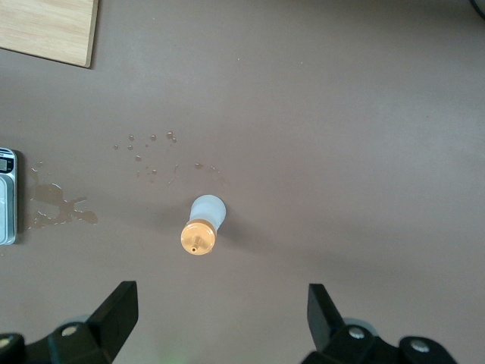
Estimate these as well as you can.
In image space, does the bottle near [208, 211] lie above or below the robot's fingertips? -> Above
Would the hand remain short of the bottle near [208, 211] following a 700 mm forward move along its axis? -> Nope
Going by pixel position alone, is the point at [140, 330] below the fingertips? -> Yep
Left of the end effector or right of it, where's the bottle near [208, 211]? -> Left
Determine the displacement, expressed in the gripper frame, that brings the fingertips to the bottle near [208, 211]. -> 50 mm left; 31 mm down; 351 mm forward
